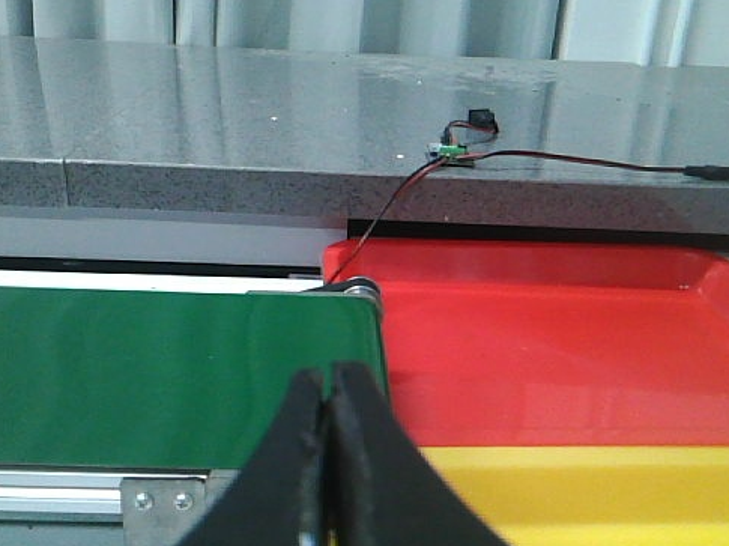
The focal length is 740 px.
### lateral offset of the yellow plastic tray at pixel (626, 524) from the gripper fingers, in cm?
Right by 14.1 cm

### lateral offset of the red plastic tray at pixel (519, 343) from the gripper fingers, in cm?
Right by 13.2 cm

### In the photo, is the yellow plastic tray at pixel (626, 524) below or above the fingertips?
Below

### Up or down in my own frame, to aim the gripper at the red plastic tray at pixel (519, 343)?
Down

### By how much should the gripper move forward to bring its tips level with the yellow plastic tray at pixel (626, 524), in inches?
~7.4 in

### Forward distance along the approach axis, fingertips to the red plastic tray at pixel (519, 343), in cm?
~36.2 cm

